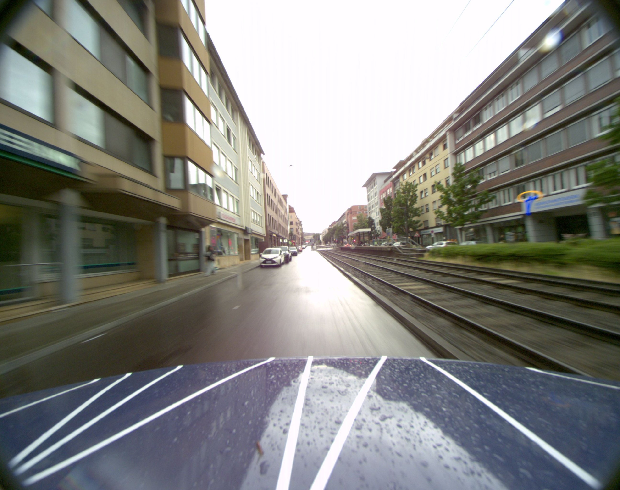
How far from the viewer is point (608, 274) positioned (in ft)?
20.9

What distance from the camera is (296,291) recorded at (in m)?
8.03

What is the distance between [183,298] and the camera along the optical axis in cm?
692

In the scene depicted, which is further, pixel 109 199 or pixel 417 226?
pixel 417 226

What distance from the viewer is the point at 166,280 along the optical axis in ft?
31.7

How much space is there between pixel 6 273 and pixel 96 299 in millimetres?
1954

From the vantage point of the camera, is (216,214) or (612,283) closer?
(612,283)

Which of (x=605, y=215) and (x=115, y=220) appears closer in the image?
(x=115, y=220)

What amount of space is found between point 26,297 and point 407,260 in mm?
19424

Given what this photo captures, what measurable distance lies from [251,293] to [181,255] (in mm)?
5662

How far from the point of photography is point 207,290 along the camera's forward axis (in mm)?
8485

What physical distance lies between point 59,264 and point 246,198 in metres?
17.2

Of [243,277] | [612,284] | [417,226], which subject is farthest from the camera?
[417,226]

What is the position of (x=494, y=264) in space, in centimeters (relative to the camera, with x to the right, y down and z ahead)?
(869, 79, 1035)

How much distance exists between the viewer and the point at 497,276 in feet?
27.6

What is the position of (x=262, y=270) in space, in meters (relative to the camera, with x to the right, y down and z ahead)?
(-3.42, 1.63, 15.27)

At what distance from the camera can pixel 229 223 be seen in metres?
16.6

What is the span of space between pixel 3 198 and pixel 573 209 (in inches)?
1231

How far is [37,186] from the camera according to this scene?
4585mm

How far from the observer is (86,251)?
764 centimetres

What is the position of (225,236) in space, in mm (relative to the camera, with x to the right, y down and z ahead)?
(-7067, -917, 17947)

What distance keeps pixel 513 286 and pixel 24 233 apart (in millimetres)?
14388

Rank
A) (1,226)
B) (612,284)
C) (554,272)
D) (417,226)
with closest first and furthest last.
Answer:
(1,226), (612,284), (554,272), (417,226)
